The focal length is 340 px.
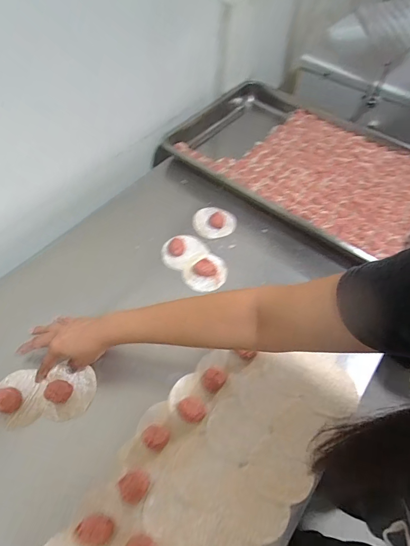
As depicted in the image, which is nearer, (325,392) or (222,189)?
(325,392)

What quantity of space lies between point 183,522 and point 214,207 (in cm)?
54.2

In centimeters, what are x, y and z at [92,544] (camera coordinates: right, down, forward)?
(-13.3, 32.2, 40.1)

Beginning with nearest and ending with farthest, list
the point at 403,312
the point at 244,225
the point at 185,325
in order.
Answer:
the point at 403,312 < the point at 185,325 < the point at 244,225

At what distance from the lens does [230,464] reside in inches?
17.99

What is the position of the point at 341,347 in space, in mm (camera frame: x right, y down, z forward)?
(122, 66, 301)

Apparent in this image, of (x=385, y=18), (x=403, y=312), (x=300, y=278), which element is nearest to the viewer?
(x=403, y=312)

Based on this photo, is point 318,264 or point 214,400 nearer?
point 214,400

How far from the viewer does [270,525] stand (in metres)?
0.424

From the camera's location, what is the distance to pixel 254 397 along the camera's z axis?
1.665 feet

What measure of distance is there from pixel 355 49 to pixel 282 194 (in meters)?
0.505

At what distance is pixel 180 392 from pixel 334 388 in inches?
9.47

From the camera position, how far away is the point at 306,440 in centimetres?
47.8

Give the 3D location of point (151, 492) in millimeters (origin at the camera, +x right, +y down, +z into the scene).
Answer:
(-68, 283, 433)

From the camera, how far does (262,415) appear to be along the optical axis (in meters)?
0.493

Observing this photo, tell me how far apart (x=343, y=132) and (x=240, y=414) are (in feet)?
2.367

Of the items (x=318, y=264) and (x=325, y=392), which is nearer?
(x=325, y=392)

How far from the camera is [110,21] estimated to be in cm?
72.4

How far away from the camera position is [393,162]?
0.783 m

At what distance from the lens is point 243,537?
41.6cm

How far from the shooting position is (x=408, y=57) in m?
0.795

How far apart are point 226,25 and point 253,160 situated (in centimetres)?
35.9

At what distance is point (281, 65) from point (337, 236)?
72.7cm
